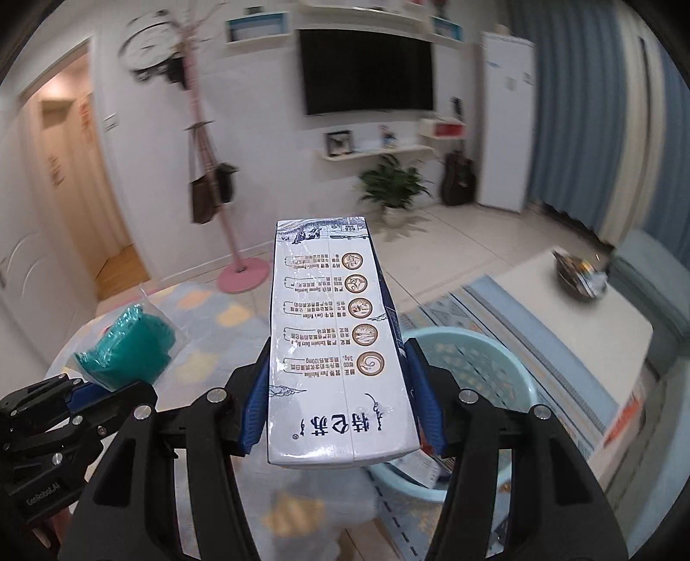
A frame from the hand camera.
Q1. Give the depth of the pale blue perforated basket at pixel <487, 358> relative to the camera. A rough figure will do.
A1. 364 millimetres

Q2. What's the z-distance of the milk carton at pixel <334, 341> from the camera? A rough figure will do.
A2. 105 millimetres

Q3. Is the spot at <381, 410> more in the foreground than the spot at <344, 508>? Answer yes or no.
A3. yes

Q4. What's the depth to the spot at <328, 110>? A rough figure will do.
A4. 1425 millimetres

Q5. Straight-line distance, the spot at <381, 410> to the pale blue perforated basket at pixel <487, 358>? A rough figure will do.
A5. 356 millimetres

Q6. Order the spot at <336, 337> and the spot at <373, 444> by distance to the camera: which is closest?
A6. the spot at <373, 444>

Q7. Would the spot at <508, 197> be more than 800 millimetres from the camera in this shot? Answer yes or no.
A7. yes

